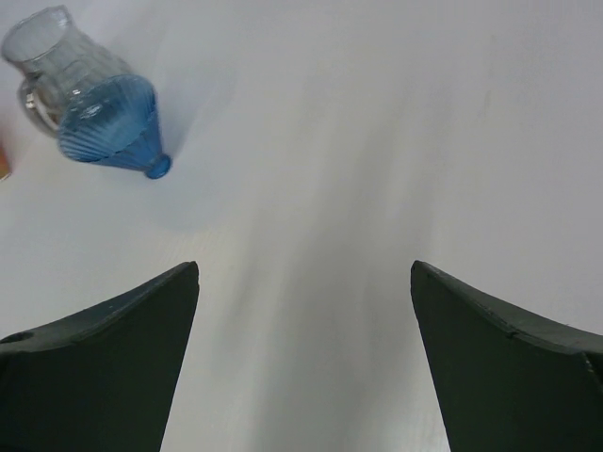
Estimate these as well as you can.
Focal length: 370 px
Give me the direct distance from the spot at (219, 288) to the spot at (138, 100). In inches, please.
7.5

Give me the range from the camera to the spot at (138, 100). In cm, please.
33.8

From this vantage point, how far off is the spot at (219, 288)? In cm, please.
31.3

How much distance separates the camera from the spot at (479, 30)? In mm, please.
377

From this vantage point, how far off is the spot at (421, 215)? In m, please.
0.306

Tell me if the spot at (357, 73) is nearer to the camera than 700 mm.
Yes

